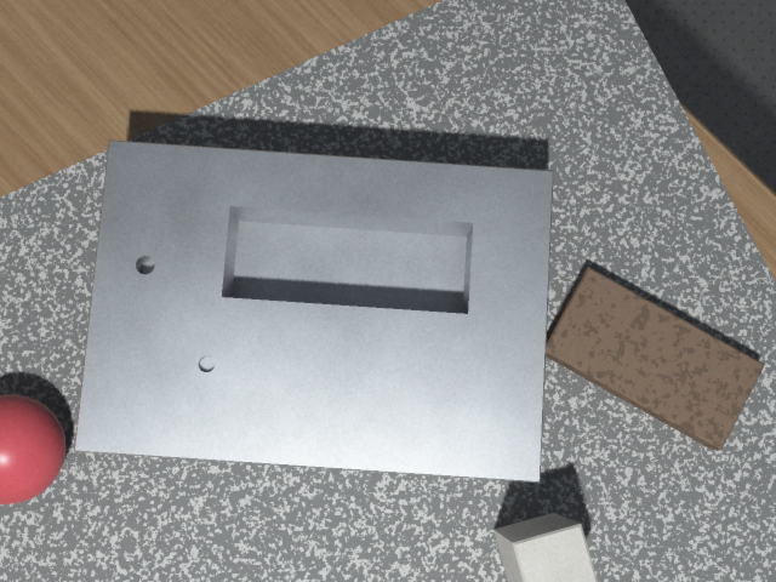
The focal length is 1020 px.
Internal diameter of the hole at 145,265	0.7 cm
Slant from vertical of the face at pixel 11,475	54 deg
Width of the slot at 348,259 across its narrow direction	3.3 cm
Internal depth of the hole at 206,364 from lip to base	0.3 cm
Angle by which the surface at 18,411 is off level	51 deg
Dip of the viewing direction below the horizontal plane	81 deg
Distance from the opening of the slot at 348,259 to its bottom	2.5 cm
